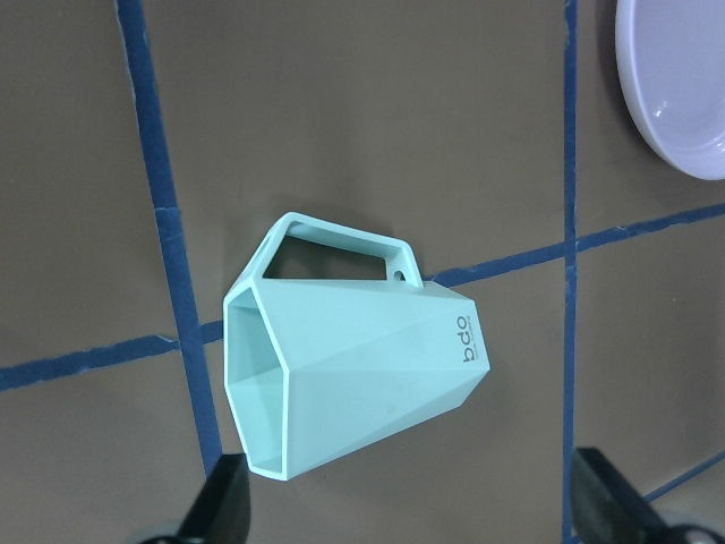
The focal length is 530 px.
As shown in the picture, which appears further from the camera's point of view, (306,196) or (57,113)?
(306,196)

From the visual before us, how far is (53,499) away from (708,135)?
454 mm

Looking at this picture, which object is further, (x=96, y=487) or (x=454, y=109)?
(x=454, y=109)

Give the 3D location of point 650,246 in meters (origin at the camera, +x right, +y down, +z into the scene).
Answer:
(0.208, -0.020, 0.383)

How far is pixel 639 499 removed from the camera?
0.381 feet

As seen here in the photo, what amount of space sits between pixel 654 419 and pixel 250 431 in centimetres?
35.0

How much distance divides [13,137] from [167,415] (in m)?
0.133

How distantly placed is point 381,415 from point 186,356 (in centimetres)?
9.7

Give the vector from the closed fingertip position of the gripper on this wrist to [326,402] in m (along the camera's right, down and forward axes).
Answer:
(-0.027, -0.009, 0.037)

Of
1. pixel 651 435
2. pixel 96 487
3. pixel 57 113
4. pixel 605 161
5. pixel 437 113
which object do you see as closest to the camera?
pixel 57 113

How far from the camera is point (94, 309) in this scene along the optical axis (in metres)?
0.223

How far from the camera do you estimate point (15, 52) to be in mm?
193

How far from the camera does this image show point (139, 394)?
0.781ft

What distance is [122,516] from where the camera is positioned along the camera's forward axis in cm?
24.5

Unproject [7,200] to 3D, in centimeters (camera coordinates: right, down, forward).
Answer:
(-13.8, -2.8, 20.1)

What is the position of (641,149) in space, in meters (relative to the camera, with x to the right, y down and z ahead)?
(0.188, -0.085, 0.357)

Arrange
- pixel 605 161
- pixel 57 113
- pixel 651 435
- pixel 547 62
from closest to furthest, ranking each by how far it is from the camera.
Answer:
1. pixel 57 113
2. pixel 547 62
3. pixel 605 161
4. pixel 651 435

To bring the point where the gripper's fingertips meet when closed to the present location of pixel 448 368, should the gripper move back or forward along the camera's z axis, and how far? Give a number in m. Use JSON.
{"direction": "forward", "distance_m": 0.072}

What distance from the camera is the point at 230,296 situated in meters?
0.235

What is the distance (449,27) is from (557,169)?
0.112 meters

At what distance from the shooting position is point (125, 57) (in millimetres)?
210

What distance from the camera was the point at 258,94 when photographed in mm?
236

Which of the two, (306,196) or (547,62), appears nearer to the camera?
(306,196)

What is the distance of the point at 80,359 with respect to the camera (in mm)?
224

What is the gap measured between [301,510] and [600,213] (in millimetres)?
265

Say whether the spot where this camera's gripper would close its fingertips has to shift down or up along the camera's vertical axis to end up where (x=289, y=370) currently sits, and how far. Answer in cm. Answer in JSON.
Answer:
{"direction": "up", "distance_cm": 2.4}

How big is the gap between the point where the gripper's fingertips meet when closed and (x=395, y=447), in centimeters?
15.9
